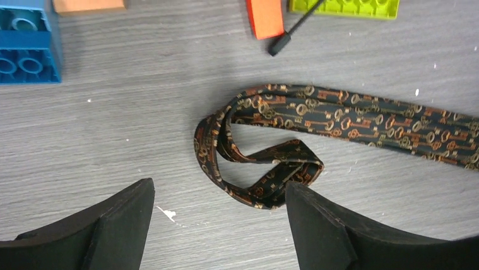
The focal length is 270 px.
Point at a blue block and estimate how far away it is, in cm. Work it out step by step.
Position in the image: (3, 57)
Edge pixels: (8, 31), (8, 83)
Apparent span = 83 − 31 = 52 px
Actual span ≈ 3.6 cm
Distance = focal length × actual span ÷ apparent span = 270 × 3.6 ÷ 52 = 18.7 cm
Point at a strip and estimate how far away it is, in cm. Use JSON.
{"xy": [436, 134], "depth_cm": 28.0}
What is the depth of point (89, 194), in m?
0.25
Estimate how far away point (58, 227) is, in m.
0.08
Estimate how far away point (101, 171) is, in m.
0.25
